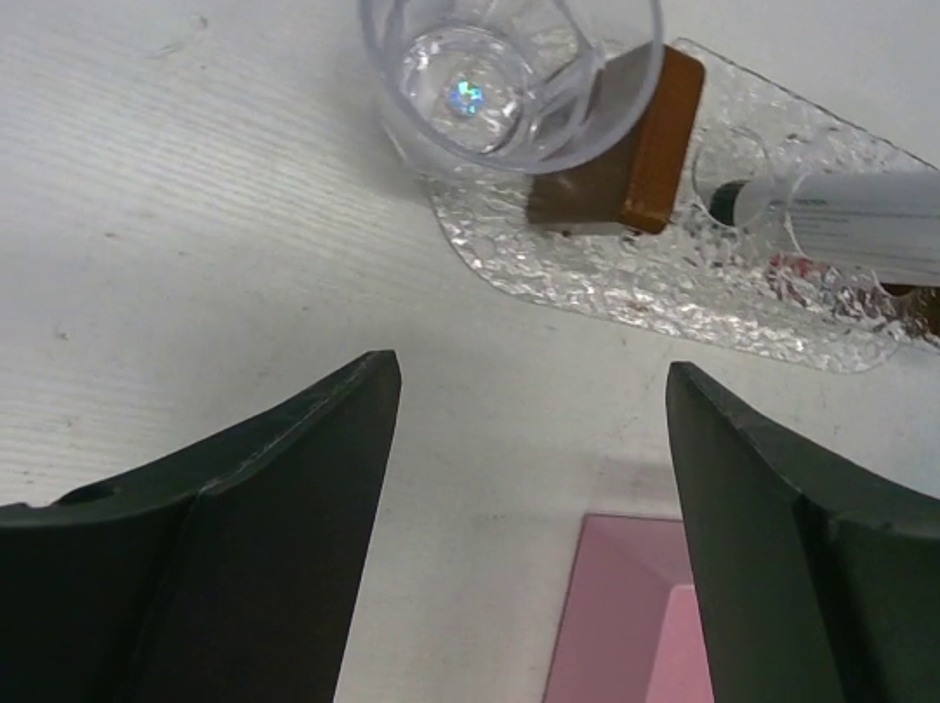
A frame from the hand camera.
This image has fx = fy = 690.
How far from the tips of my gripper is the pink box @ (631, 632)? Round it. Approx. 6 in.
